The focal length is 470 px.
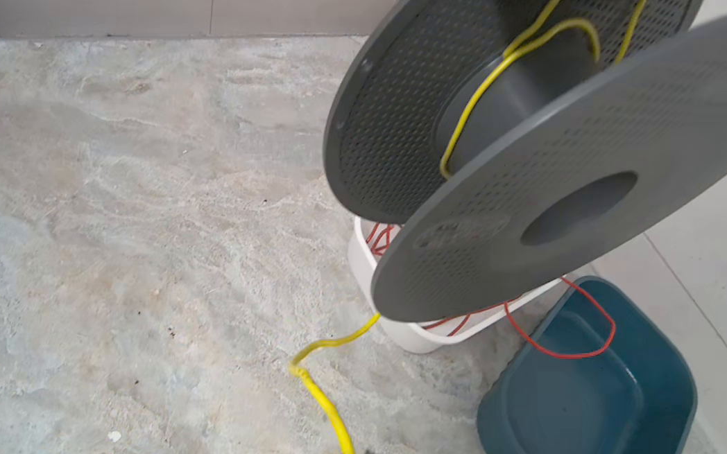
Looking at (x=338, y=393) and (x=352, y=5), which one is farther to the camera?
(x=352, y=5)

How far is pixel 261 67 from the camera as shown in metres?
0.61

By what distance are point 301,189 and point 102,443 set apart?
29.1 centimetres

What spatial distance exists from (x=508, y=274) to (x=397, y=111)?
0.327 ft

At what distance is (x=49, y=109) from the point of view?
473mm

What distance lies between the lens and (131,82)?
52.6cm

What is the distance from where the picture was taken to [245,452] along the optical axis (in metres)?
0.38

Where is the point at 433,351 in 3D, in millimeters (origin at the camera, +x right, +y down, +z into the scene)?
(72, 121, 489)

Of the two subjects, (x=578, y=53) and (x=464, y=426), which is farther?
(x=464, y=426)

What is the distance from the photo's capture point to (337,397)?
0.43m

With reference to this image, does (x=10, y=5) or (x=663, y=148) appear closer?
(x=663, y=148)

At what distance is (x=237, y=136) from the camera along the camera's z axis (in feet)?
1.77

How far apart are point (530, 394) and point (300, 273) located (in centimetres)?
27.1

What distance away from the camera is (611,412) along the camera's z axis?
525 millimetres

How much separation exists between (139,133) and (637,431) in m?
0.61

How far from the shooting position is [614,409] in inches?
20.82

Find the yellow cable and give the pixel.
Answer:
[329, 407]

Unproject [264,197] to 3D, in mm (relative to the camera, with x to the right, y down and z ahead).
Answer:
(-109, -29, 509)
